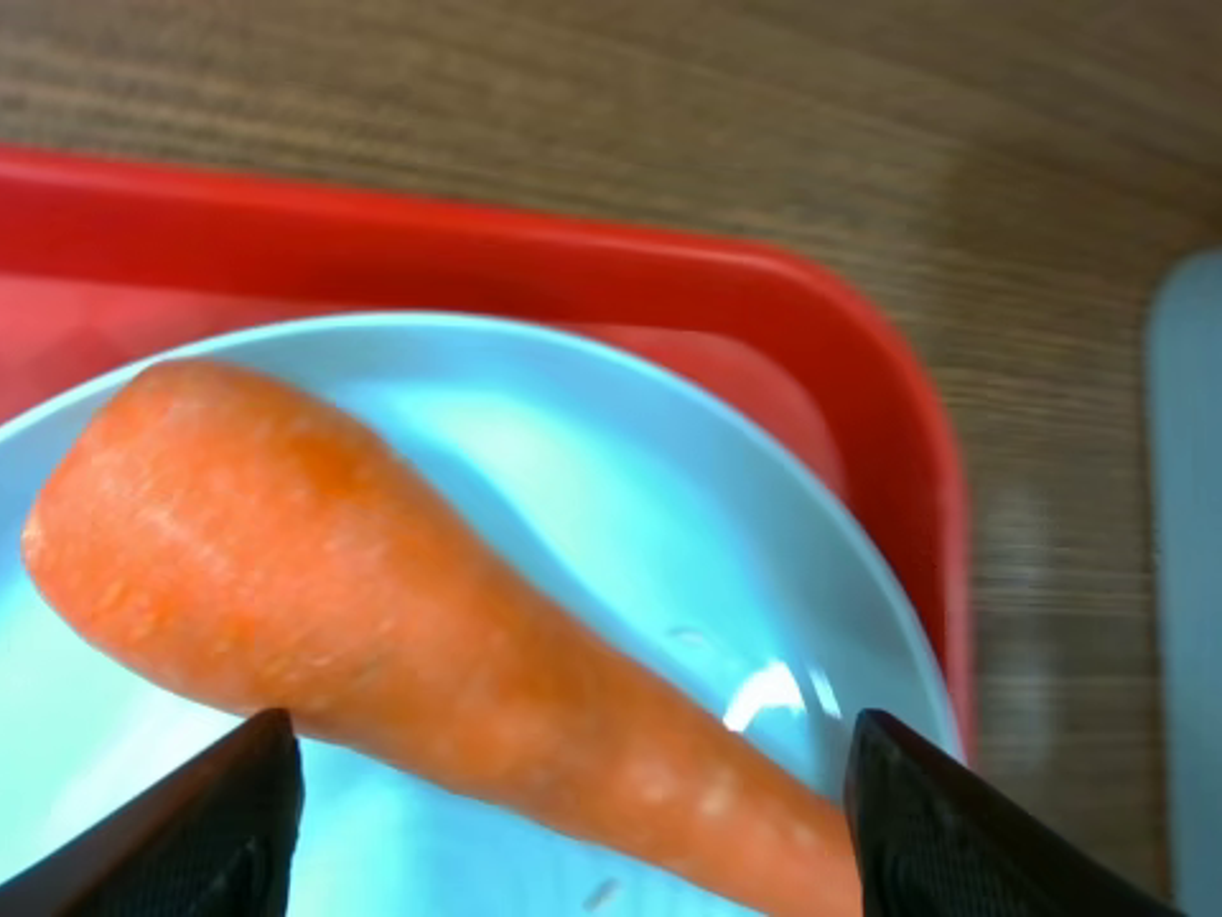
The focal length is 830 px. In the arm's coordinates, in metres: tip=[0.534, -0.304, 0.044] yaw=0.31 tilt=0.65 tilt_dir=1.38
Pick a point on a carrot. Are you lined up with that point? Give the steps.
Carrot: at (250, 551)
Where the gripper would land if it went straight down: (551, 737)
Offset right in the image ≈ -0.036 m
Offset up in the image ≈ 0.023 m
Image right, in the arm's axes = (cos(yaw), sin(yaw)) = (cos(0.31), sin(0.31)) = (0.952, 0.305)
Image up, in the arm's axes = (-sin(yaw), cos(yaw)) = (-0.305, 0.952)
Move = offset right × image right + offset up × image up = -0.036 × (0.952, 0.305) + 0.023 × (-0.305, 0.952) = (-0.041, 0.011) m
New position = tip + move = (0.534, -0.304) + (-0.041, 0.011) = (0.493, -0.293) m
Distance to move = √((-0.041)² + 0.011²) = 0.042 m
Lined up (within 0.02 m)? 0.042 ≥ 0.02, so no
